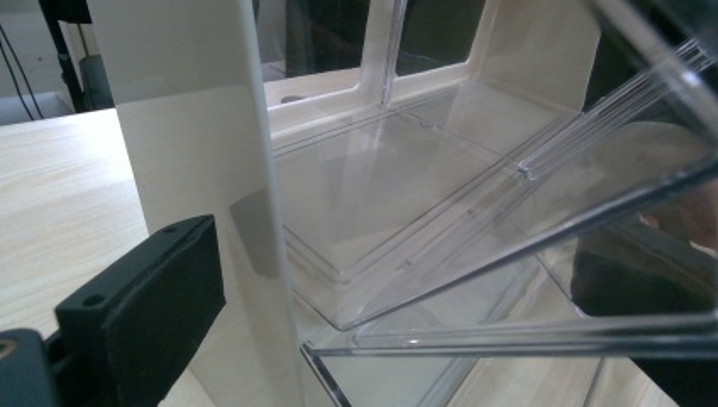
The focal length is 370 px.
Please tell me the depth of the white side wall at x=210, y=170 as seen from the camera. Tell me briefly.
The depth is 0.08 metres.
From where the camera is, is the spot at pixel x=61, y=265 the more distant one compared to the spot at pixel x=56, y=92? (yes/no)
No.
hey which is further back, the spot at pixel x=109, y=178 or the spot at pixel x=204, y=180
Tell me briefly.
I'd go with the spot at pixel x=109, y=178.
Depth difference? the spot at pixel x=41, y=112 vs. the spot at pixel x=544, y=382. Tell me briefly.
by 0.92 metres
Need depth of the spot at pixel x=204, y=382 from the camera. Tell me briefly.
I'd say 0.19 metres.
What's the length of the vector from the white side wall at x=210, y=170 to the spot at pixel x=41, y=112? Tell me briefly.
Estimated: 1.47 metres.
